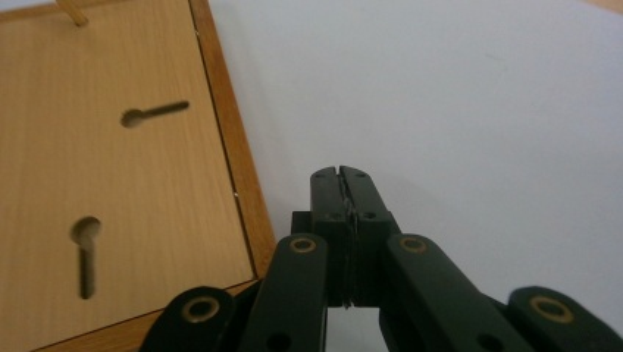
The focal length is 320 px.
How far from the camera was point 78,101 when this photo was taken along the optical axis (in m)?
0.162

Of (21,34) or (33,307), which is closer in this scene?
(33,307)

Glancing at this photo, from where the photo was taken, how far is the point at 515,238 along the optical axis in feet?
0.438

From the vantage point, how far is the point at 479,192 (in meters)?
0.142

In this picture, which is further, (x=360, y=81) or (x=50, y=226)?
(x=360, y=81)

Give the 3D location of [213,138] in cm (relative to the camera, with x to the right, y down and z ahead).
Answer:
(-4.7, -1.8, 15.4)

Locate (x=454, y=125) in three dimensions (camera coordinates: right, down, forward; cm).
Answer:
(7.2, -2.5, 15.8)

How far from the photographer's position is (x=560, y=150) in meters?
0.152

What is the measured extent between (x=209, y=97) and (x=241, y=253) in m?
0.086

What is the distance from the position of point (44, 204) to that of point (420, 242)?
0.494 feet

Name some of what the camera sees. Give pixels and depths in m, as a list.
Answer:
- board (110, 182): 0.143 m

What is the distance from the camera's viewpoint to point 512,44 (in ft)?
0.601

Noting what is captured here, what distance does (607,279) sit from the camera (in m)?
0.126

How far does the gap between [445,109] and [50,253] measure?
18.2cm

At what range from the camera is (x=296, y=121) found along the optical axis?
0.518 ft

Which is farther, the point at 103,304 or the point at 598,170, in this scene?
the point at 598,170

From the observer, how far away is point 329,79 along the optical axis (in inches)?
6.68

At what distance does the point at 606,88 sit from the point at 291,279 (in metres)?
0.205
